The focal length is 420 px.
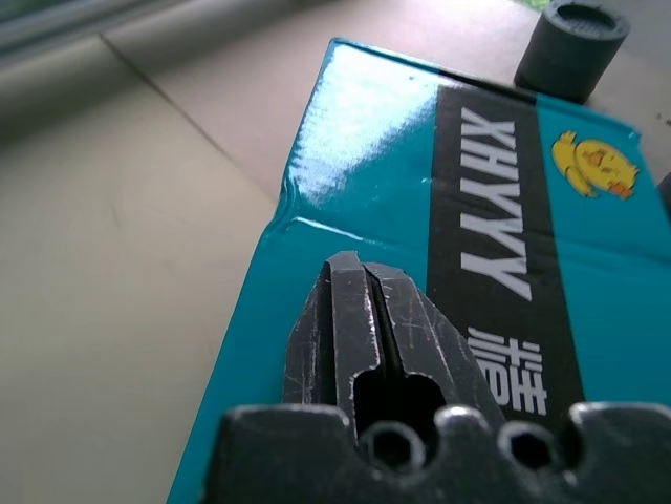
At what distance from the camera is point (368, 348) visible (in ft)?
0.215

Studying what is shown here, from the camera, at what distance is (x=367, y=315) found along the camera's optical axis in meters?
0.070

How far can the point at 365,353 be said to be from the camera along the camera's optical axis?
0.065 metres

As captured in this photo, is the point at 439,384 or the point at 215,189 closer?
the point at 439,384

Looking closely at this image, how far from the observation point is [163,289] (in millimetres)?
201

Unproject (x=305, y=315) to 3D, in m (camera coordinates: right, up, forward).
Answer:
(-0.005, -0.012, 0.074)

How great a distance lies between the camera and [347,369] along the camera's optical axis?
0.062m

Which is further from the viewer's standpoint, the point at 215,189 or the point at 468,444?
the point at 215,189

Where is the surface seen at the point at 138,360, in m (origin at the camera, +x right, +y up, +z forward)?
(-0.083, -0.047, 0.178)

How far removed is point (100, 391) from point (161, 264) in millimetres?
66

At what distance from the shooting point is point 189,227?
8.88 inches

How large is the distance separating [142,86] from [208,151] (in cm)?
9.8

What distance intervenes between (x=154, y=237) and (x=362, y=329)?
0.186 meters

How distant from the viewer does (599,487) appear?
4.8cm

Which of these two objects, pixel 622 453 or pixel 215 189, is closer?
pixel 622 453

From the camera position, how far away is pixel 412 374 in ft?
0.205

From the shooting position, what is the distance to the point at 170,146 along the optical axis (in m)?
0.274

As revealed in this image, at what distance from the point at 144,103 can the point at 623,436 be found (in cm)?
32.9

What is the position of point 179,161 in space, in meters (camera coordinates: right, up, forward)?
(-0.097, 0.057, 0.265)
